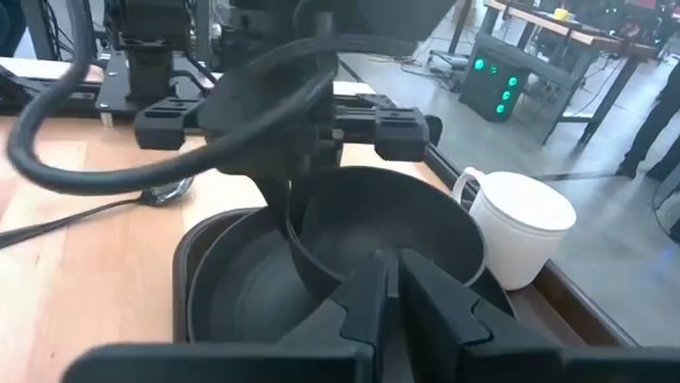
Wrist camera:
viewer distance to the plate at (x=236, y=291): 29.1 centimeters.
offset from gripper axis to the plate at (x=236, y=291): 10.3 centimeters to the left, 10.6 centimeters down.
